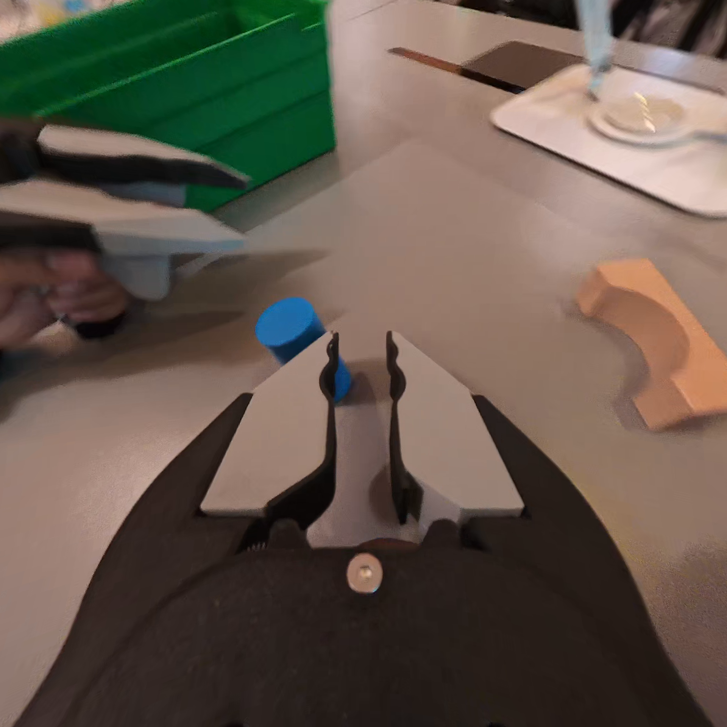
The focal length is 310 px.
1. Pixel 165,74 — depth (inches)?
8.0 in
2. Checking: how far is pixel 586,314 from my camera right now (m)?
0.195 m
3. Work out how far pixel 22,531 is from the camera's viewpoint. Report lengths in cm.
16.6 cm
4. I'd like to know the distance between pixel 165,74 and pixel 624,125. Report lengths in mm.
369 mm
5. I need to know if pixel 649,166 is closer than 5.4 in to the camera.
nope
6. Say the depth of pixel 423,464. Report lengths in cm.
7.2 cm
